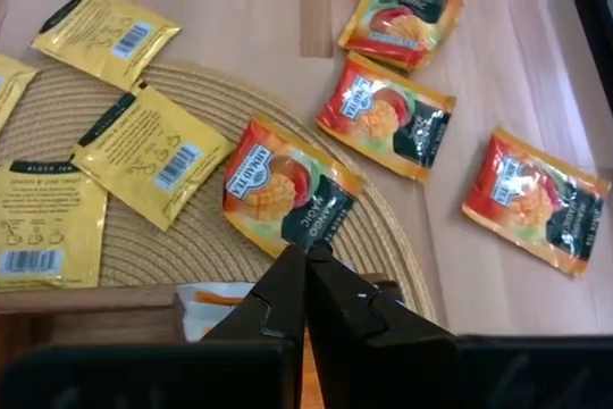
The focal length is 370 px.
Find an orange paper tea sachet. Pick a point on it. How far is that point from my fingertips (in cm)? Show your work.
Where the fingertips would meet: at (310, 264), depth ≈ 10.9 cm
Orange paper tea sachet: at (535, 199), depth ≈ 21.5 cm
Ahead = object depth − fingertip depth = 21.5 − 10.9 = 10.6 cm
Right of the fingertips ≈ 14.3 cm
Down from the fingertips ≈ -2.0 cm
Straight-line distance = √(ahead² + right² + down²) = √(10.6² + 14.3² + (-2.0)²) = 17.9 cm
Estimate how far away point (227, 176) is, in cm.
20.0
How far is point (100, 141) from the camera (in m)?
0.211
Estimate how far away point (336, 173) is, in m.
0.211
